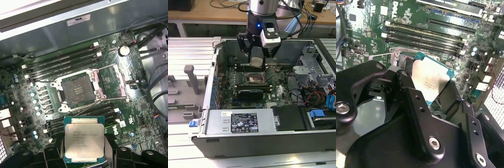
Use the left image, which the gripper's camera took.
1. ok so the socket located at 77,91 and the cpu located at 83,143, which one is further away from the camera in this shot
Between the cpu located at 83,143 and the socket located at 77,91, the one that lies farther from the camera is the socket.
2. Which one is closer to the lens, the point at 103,46 or the point at 38,47, in this image?
Of the point at 103,46 and the point at 38,47, the camera is closer to the point at 38,47.
3. Who's farther from the camera here, the point at 151,113 or the point at 94,152?
Ranking the point at 151,113 and the point at 94,152 by depth, the farther comes out as the point at 151,113.
4. From this vantage point, how far off is the point at 122,158?
Along the camera's viewing axis, the point at 122,158 is 3.8 inches out.
5. Please report the distance between the lens and the point at 126,74.
The depth of the point at 126,74 is 11.6 inches.
